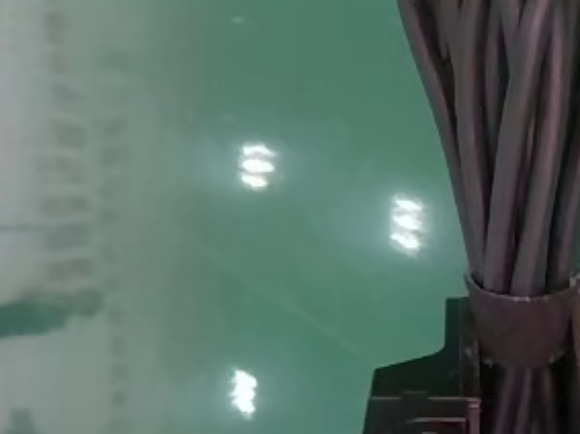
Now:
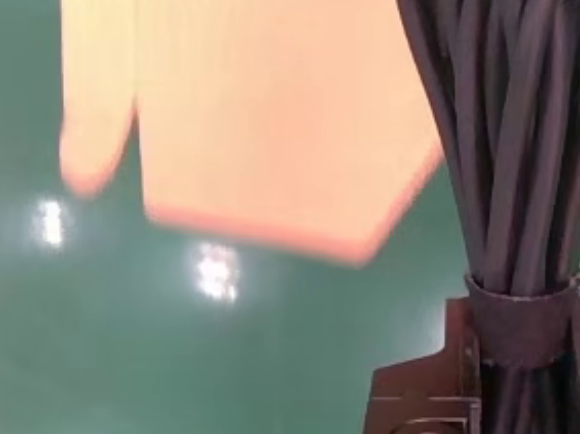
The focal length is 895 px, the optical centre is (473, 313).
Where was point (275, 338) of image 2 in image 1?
out of view
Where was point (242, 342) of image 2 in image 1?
out of view
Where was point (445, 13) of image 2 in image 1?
on the gripper
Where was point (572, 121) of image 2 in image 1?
on the gripper
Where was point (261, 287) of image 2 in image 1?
out of view
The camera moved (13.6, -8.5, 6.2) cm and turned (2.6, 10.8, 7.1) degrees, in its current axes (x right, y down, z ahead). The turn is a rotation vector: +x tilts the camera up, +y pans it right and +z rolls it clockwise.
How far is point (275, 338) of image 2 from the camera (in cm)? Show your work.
Match in image 1: out of view, so can't triangulate
Depth by eye ≈ 43.8 cm
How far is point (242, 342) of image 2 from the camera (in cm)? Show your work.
Match in image 1: out of view, so can't triangulate
Depth by eye ≈ 45.5 cm
